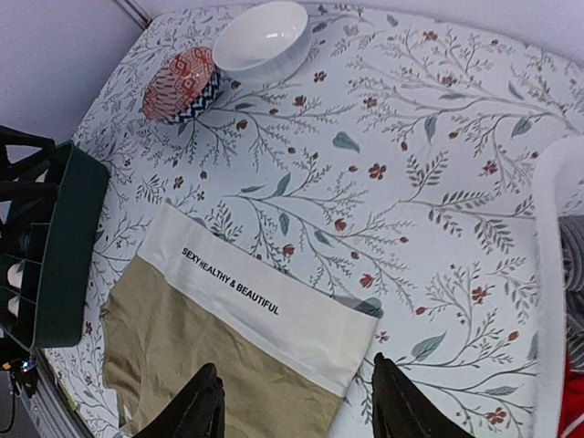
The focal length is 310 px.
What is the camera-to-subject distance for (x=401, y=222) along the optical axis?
0.258 metres

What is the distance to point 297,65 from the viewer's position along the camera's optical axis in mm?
320

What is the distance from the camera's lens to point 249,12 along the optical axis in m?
0.329

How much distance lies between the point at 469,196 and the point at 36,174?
65.4 centimetres

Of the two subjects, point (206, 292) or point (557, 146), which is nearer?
point (557, 146)

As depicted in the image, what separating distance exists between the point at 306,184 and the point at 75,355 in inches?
16.47

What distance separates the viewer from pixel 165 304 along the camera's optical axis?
31.9cm

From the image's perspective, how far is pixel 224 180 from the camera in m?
0.339

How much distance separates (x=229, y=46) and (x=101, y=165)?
26.4 cm

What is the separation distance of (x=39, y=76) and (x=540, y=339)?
0.894 metres

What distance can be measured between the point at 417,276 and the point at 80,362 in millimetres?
457

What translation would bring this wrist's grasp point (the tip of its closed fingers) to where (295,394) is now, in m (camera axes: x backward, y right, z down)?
(-0.150, 0.000, 0.103)

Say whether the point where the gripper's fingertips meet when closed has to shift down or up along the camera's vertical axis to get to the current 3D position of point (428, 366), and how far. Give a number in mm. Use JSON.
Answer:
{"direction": "down", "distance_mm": 67}

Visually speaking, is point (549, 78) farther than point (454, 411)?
Yes

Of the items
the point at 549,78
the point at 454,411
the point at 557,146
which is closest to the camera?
the point at 557,146

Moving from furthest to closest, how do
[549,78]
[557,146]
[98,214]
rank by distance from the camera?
[98,214]
[549,78]
[557,146]

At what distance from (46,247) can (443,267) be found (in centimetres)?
44.9

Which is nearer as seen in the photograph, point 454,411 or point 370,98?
point 454,411

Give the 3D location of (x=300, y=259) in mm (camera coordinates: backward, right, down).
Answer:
(-280, 6, 38)

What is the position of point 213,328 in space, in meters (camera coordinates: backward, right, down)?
(-0.290, -0.079, 0.110)

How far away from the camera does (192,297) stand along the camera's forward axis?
310 mm

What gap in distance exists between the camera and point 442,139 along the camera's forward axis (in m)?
0.265

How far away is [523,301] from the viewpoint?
20.0 cm

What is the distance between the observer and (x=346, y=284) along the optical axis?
10.22 inches

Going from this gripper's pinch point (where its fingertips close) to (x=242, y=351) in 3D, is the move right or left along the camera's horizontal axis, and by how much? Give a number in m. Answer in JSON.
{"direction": "left", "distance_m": 0.050}

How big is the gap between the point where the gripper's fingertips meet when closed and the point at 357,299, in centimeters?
16.8

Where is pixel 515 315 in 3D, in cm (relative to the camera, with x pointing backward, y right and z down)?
(-19.9, 17.9, 7.9)
